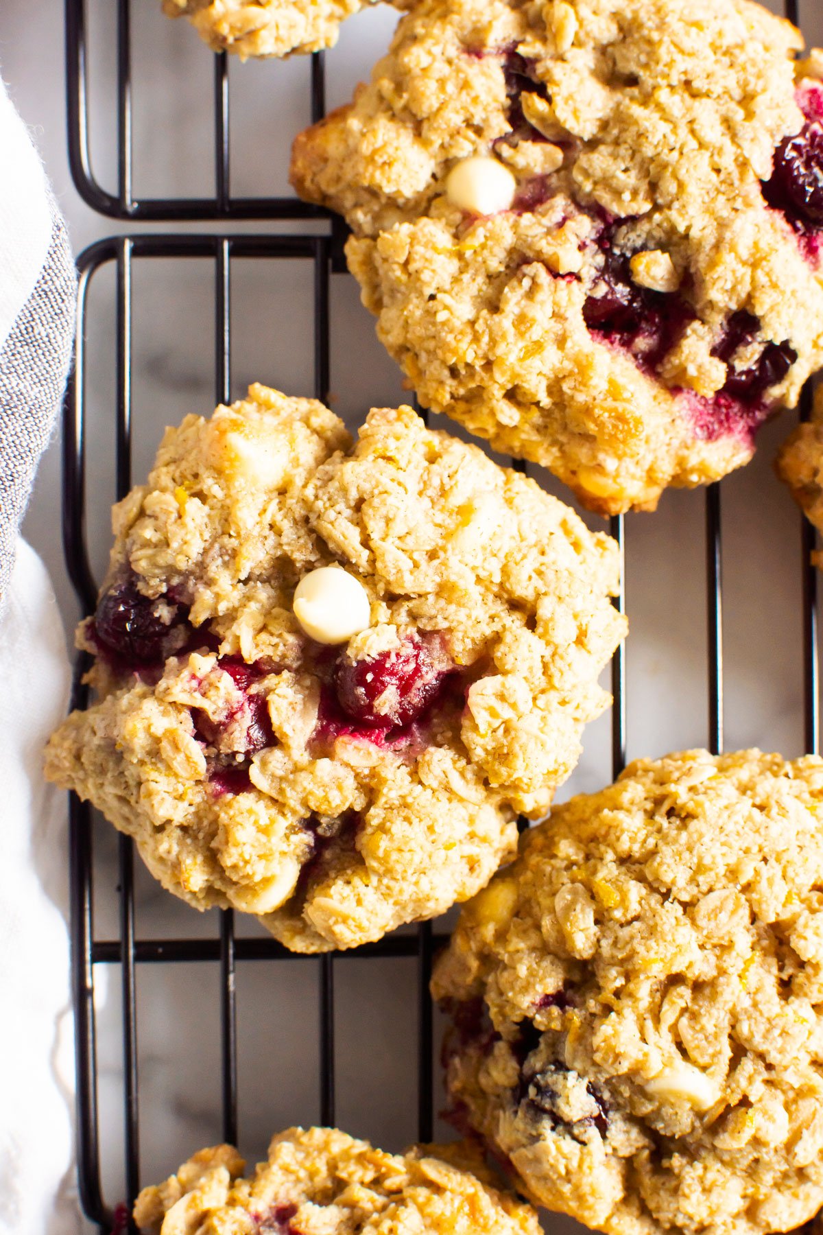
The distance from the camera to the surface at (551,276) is 211 mm.
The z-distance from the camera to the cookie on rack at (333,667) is 211 mm.
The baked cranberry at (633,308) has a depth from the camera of 216 mm.
